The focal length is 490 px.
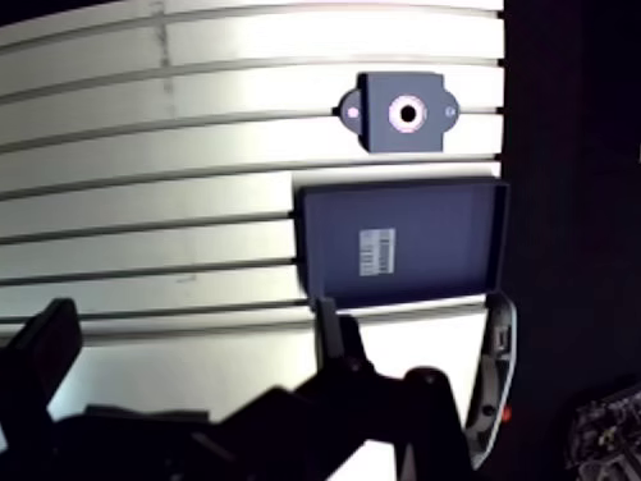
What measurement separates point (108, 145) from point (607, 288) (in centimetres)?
196.1

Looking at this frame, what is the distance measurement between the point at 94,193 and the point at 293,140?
0.665ft

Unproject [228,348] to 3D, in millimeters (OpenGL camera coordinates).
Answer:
(-100, -118, -523)

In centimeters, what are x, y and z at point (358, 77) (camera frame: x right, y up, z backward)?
(3.7, 15.1, -43.6)

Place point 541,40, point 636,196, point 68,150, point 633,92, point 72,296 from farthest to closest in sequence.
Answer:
point 636,196, point 633,92, point 541,40, point 72,296, point 68,150

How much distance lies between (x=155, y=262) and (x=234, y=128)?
160 mm

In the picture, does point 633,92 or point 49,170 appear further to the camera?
point 633,92

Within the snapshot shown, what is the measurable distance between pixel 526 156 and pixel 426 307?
1.174 metres

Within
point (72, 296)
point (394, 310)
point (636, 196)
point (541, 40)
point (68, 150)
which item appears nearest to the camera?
point (68, 150)

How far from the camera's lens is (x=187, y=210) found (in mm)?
466

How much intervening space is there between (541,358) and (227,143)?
1.836m

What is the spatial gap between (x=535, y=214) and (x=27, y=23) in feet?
5.269

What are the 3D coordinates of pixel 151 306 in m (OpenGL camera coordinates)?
(-0.180, -0.070, -0.499)

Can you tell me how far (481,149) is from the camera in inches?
18.97

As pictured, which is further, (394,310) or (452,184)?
(394,310)

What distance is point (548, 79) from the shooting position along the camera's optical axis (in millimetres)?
1418

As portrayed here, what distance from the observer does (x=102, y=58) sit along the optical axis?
1.304ft

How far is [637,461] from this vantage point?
182.0cm

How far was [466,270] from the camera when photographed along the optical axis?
526 millimetres

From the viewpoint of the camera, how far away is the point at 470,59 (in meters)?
0.451

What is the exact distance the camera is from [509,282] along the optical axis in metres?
1.688

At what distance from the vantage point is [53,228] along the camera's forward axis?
450 millimetres

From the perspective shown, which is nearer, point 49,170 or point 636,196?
point 49,170
